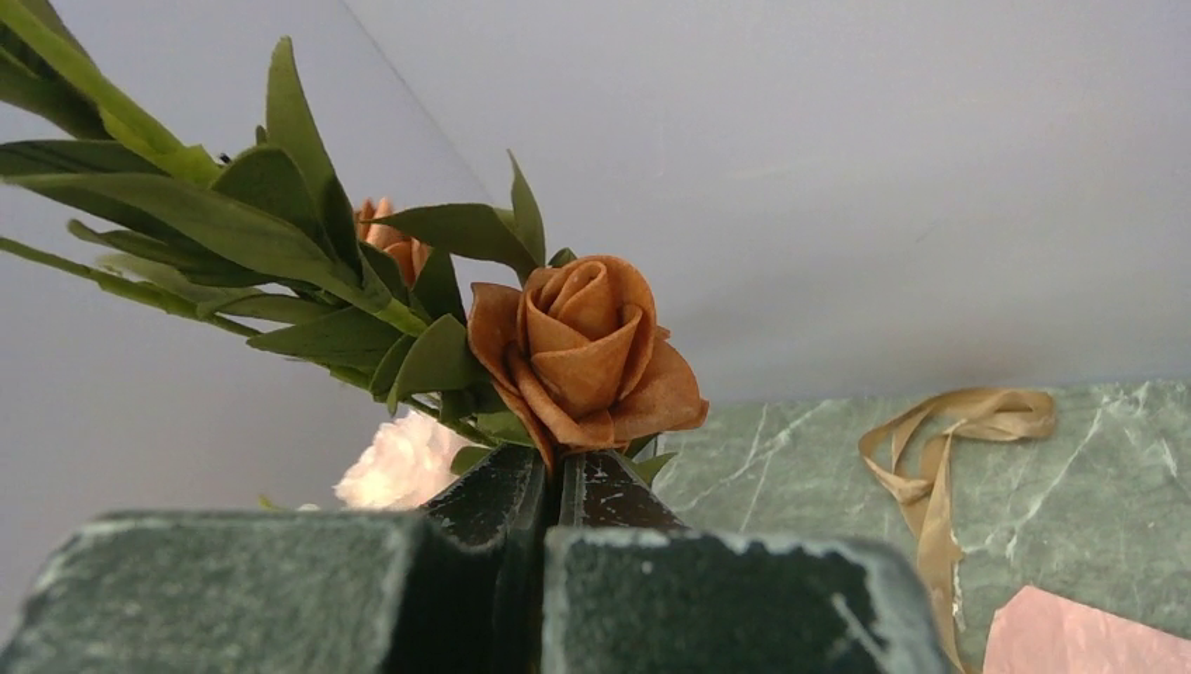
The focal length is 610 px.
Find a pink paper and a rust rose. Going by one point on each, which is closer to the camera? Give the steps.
Pink paper: at (1052, 638), depth ≈ 44.8 cm
Rust rose: at (597, 386), depth ≈ 10.8 cm
Comparison: 10.8 < 44.8
Answer: rust rose
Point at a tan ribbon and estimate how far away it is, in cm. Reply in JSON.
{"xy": [1003, 414], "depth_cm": 54.5}
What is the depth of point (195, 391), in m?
0.271
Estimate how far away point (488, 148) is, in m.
0.469
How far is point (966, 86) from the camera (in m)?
0.361
